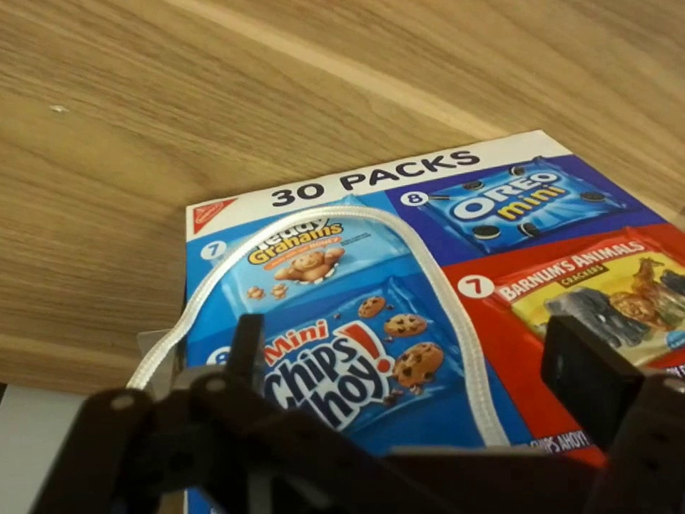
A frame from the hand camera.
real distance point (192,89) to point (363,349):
18.1 centimetres
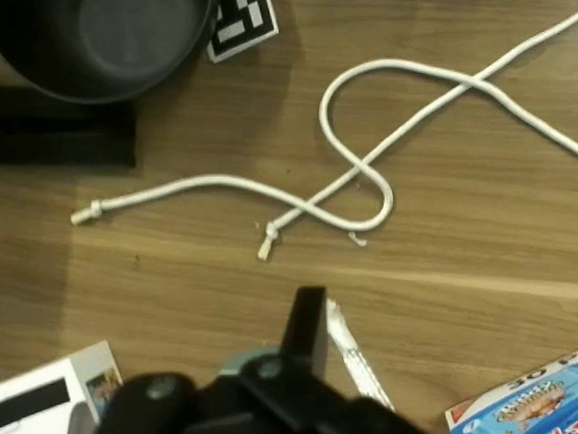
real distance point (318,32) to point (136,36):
14.7 centimetres
